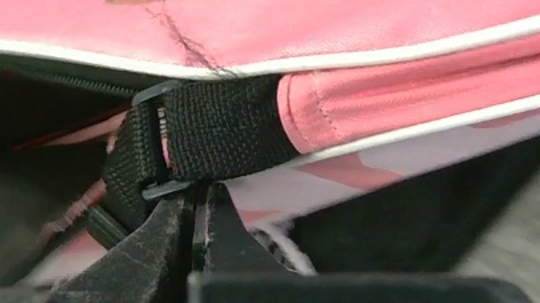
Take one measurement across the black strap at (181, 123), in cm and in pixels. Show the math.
True size ≈ 2.6 cm
Edges: (164, 84), (206, 180)
Size in the image = √((206 − 164)² + (180 − 84)²) = 105 px
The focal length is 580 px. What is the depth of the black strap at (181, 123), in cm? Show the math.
Distance = focal length × true size / size in the image = 580 × 2.6 / 105 = 14.4 cm
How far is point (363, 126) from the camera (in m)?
0.132
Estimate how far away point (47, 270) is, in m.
0.259
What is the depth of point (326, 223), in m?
0.328
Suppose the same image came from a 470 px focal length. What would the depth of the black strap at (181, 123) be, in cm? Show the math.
Distance = focal length × true size / size in the image = 470 × 2.6 / 105 = 11.6 cm
